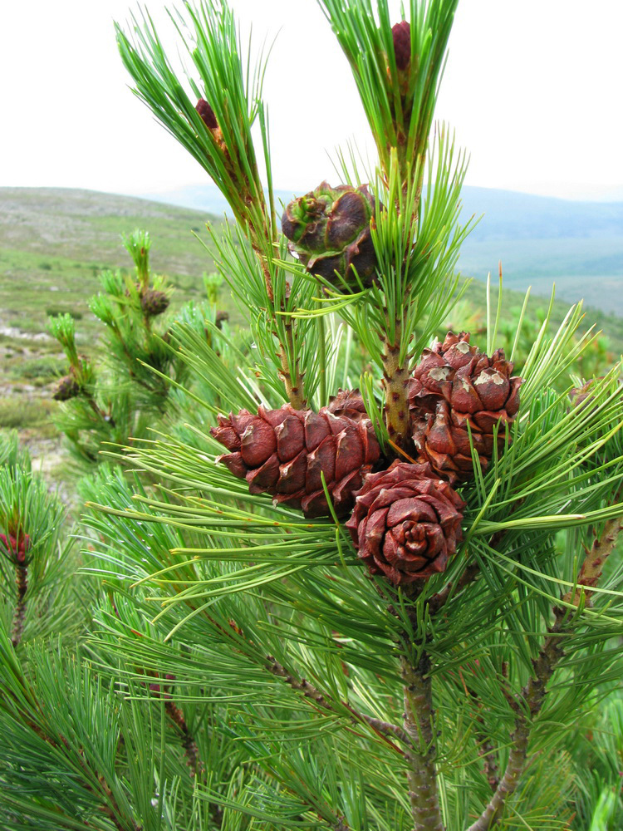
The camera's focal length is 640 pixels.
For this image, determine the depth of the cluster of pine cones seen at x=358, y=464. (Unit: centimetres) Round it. About 18 centimetres
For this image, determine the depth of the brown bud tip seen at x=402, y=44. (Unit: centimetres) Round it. About 16 centimetres
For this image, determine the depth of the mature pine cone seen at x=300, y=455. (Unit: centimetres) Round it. About 17 centimetres
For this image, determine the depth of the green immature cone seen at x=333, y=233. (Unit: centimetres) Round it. About 17 centimetres
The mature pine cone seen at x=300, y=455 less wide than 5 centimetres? Yep
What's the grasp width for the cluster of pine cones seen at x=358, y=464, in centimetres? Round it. About 7 centimetres
